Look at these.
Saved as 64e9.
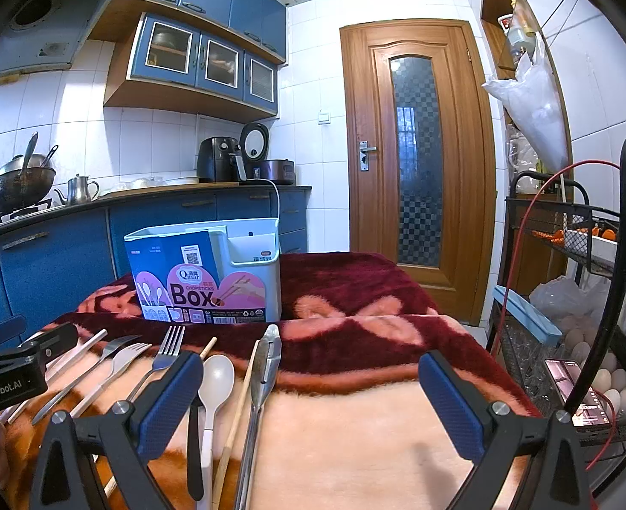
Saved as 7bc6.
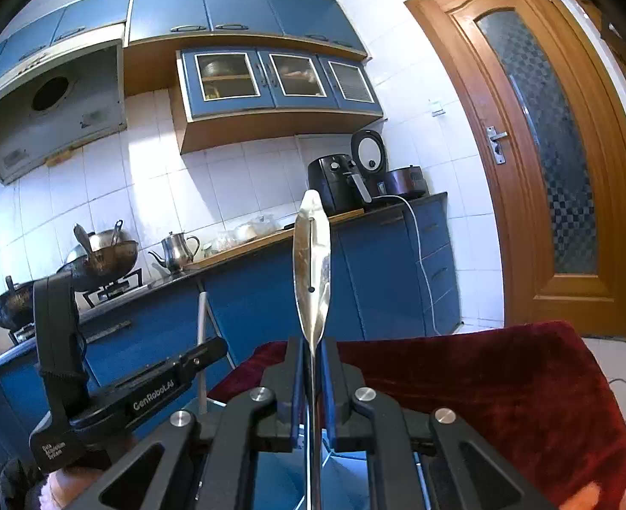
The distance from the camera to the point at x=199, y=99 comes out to 0.812 m.
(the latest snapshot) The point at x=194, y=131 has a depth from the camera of 0.892 m.
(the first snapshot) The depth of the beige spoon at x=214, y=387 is 0.164 m.
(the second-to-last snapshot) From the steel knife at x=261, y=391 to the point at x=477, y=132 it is 1.556 m.
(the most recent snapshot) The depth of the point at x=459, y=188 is 1.181 m.
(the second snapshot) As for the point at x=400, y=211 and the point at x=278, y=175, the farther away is the point at x=278, y=175.
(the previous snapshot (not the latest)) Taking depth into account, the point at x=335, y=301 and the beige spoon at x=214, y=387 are 0.209 m apart.
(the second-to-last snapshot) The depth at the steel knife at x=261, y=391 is 0.166 m.
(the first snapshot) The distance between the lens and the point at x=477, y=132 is 1.123 m.
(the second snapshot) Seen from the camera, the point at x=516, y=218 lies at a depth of 0.945 m.
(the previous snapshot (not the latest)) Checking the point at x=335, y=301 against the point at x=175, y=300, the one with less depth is the point at x=175, y=300.
